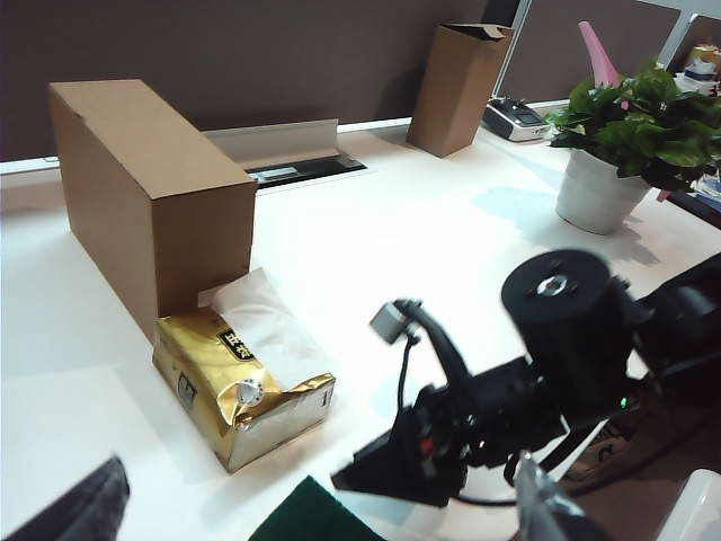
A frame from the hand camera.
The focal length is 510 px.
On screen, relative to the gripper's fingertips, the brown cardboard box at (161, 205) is higher.
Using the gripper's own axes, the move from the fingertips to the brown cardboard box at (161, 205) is 0.15 m to the left, 0.07 m down and 0.30 m forward.
